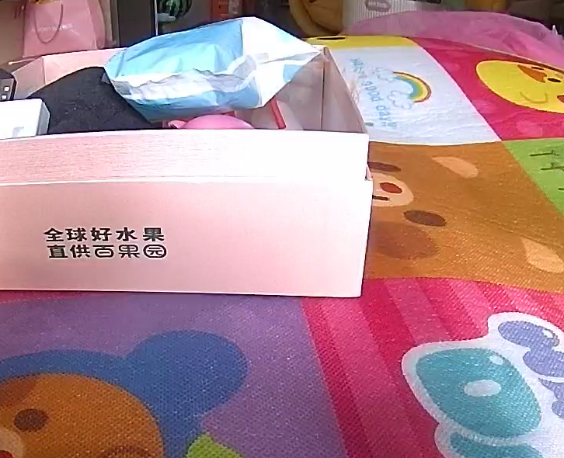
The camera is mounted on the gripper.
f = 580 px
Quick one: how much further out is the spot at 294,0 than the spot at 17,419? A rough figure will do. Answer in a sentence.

The extra depth of the spot at 294,0 over the spot at 17,419 is 174 cm.

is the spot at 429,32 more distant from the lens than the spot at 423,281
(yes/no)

yes

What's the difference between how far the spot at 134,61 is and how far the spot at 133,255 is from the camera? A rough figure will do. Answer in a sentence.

Along the optical axis, the spot at 134,61 lies beyond the spot at 133,255 by 4 cm.

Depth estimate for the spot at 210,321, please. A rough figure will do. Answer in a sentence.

By my estimate, the spot at 210,321 is 21 cm from the camera.

